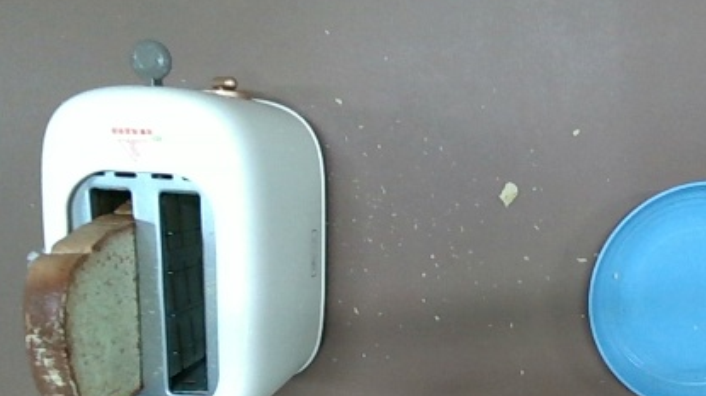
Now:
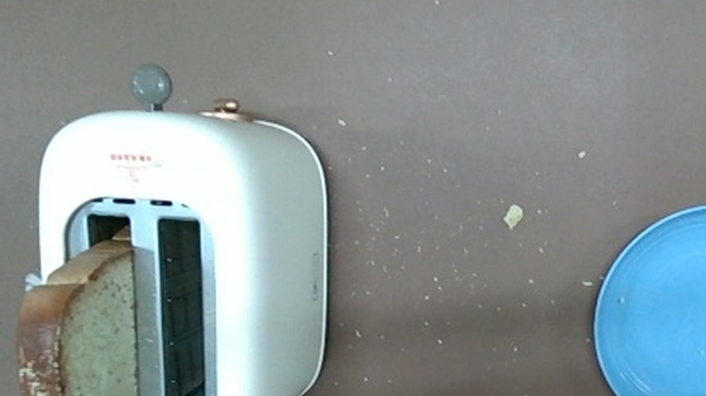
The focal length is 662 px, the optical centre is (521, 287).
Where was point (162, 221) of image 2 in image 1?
[163, 195]
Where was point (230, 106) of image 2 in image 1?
[228, 84]
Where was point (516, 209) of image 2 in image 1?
[511, 187]
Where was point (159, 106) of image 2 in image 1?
[158, 81]
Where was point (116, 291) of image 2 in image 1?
[119, 262]
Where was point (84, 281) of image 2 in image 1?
[87, 251]
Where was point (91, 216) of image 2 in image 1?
[93, 190]
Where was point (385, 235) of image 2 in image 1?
[382, 213]
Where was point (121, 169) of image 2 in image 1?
[122, 142]
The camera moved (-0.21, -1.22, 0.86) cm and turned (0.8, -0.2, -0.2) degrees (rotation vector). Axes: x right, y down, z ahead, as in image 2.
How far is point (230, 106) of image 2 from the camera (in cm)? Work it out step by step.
Same point in image 1: (228, 84)
Lens distortion: small
Without the rotation = (228, 84) rotated by (-0.8, 0.2, 0.2) degrees = (233, 93)
Shift in y = 93 - 106 = -13 px
Pixels from centre = 93 - 287 = -194 px
Depth = (focal length * move down - pixels from centre * move ahead) / shift = (662 * (-1.22) - (-194) * 0.86) / (-13) = (-807.64 - (-166.84)) / (-13) = -640.8 / (-13) = 49.3 cm
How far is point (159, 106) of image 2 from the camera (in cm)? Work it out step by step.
Same point in image 1: (158, 81)
Lens distortion: small
Without the rotation = (158, 81) rotated by (-0.8, 0.2, 0.2) degrees = (163, 90)
Shift in y = 90 - 106 = -16 px
Pixels from centre = 90 - 287 = -197 px
Depth = (focal length * move down - pixels from centre * move ahead) / shift = (662 * (-1.22) - (-197) * 0.86) / (-16) = (-807.64 - (-169.42)) / (-16) = -638.22 / (-16) = 39.9 cm
